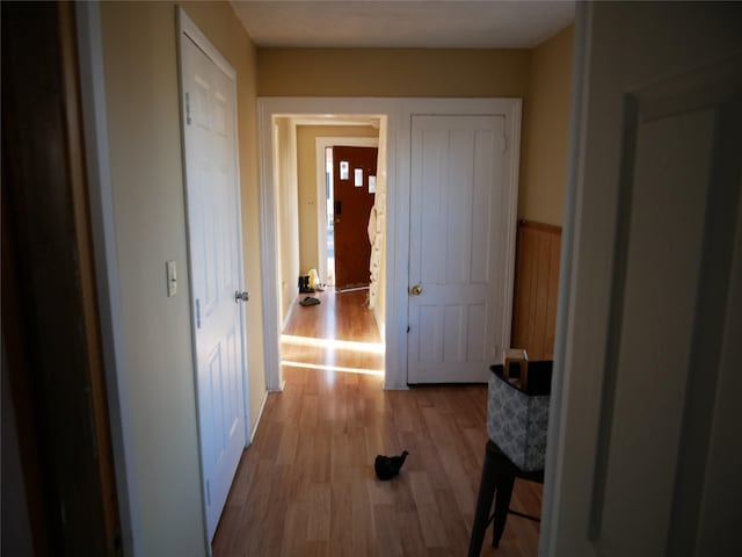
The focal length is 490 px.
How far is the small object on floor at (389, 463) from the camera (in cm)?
254.7
